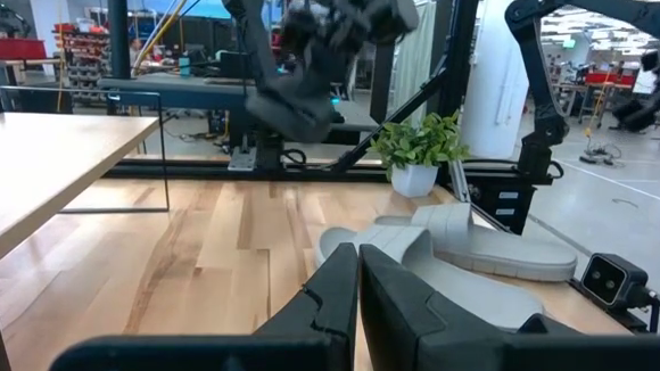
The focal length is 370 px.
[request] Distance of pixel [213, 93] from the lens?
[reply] 79.4 centimetres
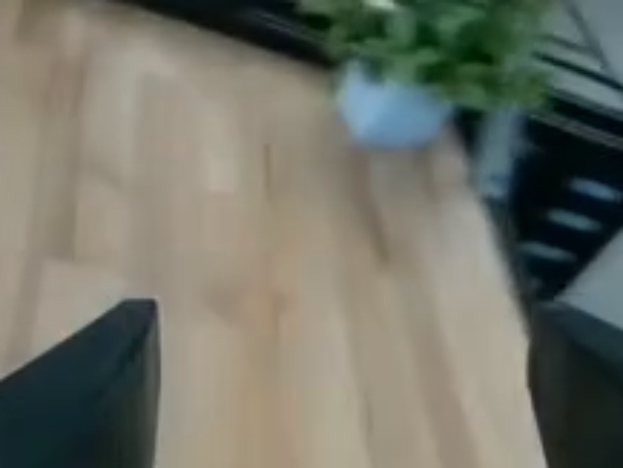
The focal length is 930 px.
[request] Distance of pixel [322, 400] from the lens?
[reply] 50.6 centimetres
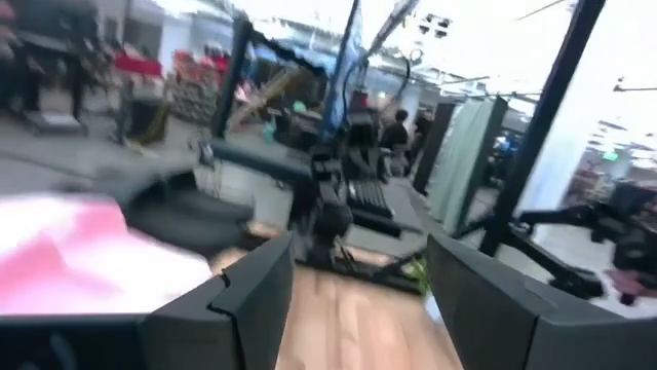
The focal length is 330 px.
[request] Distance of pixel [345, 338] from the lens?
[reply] 56.5 centimetres
